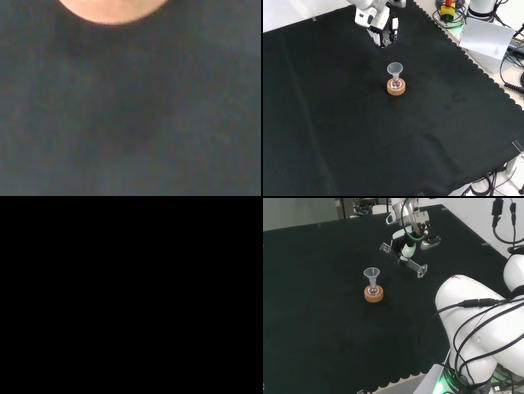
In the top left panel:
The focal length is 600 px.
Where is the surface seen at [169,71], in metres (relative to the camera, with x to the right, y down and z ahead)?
(0.020, -0.014, 0.305)

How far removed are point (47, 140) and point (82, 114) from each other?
22mm

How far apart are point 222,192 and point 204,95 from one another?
0.049 metres

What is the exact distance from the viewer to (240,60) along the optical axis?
0.296 metres

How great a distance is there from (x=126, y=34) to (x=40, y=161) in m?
0.079

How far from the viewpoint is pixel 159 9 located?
12.44 inches

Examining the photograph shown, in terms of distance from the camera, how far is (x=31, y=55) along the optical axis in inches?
12.97

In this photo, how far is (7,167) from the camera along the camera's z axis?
0.315m

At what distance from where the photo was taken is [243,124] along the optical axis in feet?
0.941

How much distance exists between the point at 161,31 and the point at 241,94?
55 mm

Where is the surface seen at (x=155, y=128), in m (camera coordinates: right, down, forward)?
(0.012, 0.015, 0.299)

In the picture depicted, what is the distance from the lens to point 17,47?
0.333m

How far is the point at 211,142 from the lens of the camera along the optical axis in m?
0.289

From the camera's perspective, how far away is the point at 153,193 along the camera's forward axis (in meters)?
0.290

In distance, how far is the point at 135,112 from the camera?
0.998ft

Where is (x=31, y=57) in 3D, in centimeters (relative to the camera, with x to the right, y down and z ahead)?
(-5.2, -2.1, 32.9)

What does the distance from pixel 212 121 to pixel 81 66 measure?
76mm

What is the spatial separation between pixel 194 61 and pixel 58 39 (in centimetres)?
7.5
